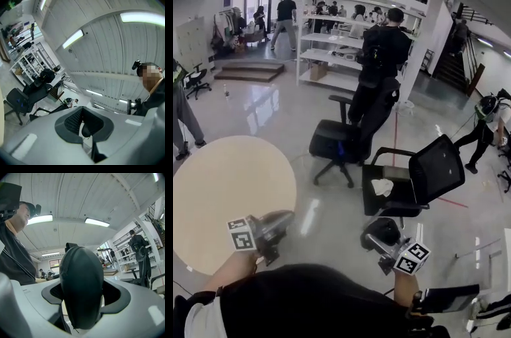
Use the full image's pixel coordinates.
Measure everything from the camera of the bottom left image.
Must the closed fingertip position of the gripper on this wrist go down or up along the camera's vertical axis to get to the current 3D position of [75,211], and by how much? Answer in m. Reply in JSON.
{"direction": "up", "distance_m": 1.520}

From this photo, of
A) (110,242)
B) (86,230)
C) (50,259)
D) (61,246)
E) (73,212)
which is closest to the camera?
(73,212)

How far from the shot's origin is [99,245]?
4.691 metres

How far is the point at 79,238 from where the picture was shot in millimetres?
2956

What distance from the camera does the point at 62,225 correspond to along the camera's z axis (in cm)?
167.9

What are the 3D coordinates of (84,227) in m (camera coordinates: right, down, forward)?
(0.064, -1.346, 2.146)

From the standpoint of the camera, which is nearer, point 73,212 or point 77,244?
point 73,212

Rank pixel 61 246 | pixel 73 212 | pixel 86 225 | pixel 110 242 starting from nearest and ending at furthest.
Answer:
1. pixel 73 212
2. pixel 86 225
3. pixel 61 246
4. pixel 110 242

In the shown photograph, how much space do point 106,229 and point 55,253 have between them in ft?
12.299

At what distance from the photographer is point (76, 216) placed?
4.922ft

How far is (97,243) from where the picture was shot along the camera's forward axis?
434.1cm

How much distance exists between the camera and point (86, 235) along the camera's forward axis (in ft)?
9.257

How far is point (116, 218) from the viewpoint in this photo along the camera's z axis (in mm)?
1822

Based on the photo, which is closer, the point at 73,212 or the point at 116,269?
the point at 73,212

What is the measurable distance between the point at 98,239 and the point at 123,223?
6.877 ft

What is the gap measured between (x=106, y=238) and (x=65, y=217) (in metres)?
3.691

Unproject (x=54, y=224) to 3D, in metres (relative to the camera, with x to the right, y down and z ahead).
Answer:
(-1.096, -1.165, 1.517)

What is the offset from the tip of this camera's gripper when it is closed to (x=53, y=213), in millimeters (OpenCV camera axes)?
(-917, -1375, 992)

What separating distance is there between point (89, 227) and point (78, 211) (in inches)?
41.33

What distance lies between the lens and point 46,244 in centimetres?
248.3

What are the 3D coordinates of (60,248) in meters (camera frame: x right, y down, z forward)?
(-1.488, -0.455, 3.053)

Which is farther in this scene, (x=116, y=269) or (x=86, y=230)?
(x=116, y=269)

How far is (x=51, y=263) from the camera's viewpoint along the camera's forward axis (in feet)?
15.137

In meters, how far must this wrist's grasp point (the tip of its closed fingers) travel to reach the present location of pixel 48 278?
0.317

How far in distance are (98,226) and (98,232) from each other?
2.104 feet

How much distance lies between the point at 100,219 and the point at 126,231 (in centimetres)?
720.9

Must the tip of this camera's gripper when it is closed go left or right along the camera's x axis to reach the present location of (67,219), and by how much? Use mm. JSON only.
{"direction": "left", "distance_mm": 526}
